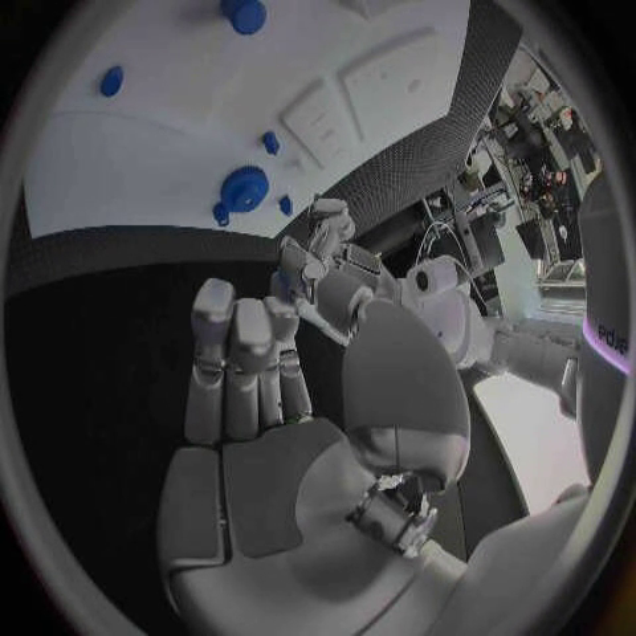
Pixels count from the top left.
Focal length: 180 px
(1) How far does the camera sit from the blue disc seen at [244, 190]? In inches, please. Format: JSON
Solution: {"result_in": 7.2}
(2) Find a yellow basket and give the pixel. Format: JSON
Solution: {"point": null}
